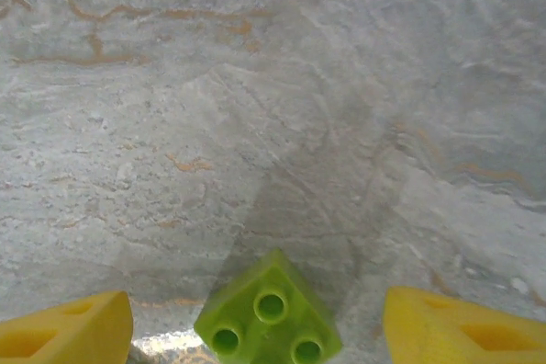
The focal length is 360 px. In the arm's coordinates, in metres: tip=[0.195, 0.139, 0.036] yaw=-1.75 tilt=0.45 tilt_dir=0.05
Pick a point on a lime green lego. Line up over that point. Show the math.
Lime green lego: at (269, 328)
Going straight down, the gripper lands at: (259, 299)
Gap right in the image ≈ 0.003 m
Gap up in the image ≈ -0.009 m
Image right, in the arm's axes = (cos(yaw), sin(yaw)) = (cos(-1.75), sin(-1.75)) = (-0.178, -0.984)
Image up, in the arm's axes = (-sin(yaw), cos(yaw)) = (0.984, -0.178)
Move = gap right × image right + gap up × image up = 0.003 × (-0.178, -0.984) + (-0.009) × (0.984, -0.178) = (-0.009, -0.001) m
New position = tip + move = (0.195, 0.139) + (-0.009, -0.001) = (0.186, 0.138) m
Distance to move = √((-0.009)² + (-0.001)²) = 0.009 m
Lined up before the move (within 0.02 m)? 0.009 < 0.02, so yes
